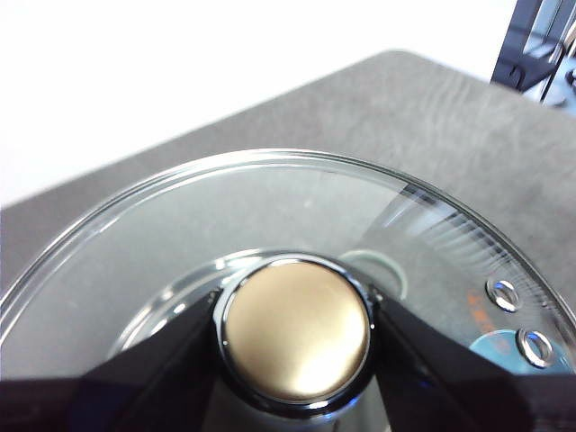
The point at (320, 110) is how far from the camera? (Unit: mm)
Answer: Roughly 816 mm
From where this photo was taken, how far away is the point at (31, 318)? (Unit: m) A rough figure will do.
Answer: Roughly 0.16 m
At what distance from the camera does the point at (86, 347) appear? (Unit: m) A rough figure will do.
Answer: Roughly 0.16 m
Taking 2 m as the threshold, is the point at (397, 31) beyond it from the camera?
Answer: No
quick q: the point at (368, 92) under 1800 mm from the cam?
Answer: Yes
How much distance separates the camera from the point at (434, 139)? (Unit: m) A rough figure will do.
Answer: Roughly 0.74 m
